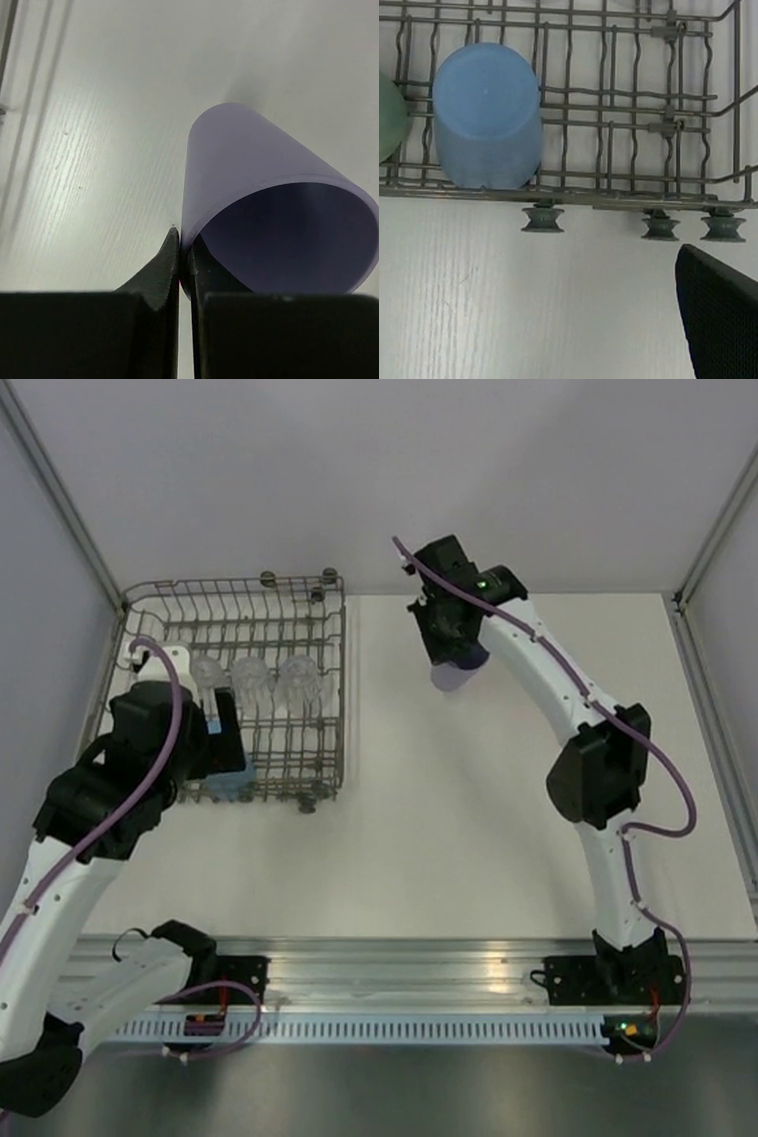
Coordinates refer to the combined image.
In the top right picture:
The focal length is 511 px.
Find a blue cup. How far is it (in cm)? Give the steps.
Location: (487, 114)
Endpoints: (434, 117), (540, 117)
Size in pixels = 540 - 434 = 106 px
Actual size ≈ 6.1 cm
Depth = focal length · actual size / size in pixels = 511 · 6.1 / 106 = 29.4 cm
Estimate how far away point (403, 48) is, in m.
0.434
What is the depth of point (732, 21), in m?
0.440
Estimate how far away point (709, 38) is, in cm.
43.8
